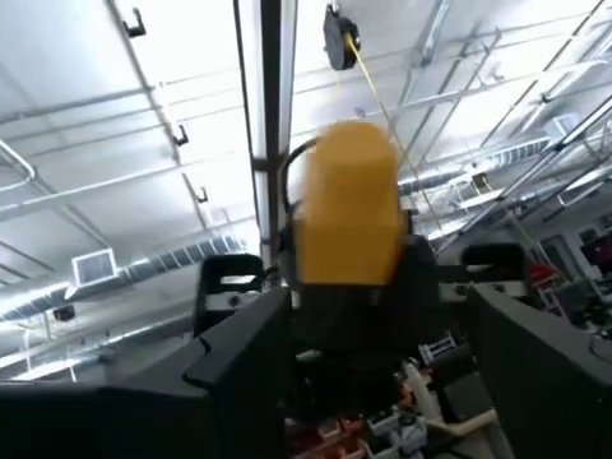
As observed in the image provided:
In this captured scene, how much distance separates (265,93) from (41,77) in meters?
1.415

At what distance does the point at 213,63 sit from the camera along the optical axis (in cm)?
257.3

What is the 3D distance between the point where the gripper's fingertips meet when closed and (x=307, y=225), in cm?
3.8

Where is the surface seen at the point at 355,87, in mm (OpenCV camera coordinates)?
(384, -1095, 3154)

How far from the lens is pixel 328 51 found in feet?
8.444

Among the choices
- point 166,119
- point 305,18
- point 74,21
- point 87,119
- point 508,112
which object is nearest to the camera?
point 74,21

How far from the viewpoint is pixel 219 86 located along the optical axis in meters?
2.734

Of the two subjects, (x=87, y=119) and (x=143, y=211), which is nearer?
(x=87, y=119)

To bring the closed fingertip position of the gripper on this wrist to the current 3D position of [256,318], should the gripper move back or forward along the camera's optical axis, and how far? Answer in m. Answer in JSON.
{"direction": "back", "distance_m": 0.024}

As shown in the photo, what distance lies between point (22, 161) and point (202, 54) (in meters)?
1.338

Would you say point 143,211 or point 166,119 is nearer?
point 166,119

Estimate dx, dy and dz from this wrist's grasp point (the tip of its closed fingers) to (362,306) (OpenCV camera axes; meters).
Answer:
(0.004, 0.012, 0.060)

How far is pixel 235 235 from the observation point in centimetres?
417.8

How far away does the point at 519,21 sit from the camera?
301.5cm

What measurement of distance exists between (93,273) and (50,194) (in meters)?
0.989

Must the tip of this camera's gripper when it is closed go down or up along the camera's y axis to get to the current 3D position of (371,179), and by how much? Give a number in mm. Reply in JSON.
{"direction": "up", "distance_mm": 34}

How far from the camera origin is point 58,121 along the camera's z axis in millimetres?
2580

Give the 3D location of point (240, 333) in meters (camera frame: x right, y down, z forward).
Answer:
(-0.012, 0.019, 0.076)

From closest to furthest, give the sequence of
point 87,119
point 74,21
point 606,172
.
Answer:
point 74,21 → point 87,119 → point 606,172

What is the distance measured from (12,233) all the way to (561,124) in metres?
5.599

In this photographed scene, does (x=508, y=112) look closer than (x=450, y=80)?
No

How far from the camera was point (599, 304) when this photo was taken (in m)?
2.915

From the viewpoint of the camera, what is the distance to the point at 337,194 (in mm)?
125

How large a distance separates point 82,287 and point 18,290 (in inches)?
22.36

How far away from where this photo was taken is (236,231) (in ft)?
13.782

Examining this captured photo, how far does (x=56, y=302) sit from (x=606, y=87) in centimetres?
612.2

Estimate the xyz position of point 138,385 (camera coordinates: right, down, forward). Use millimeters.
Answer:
(-23, 21, 57)
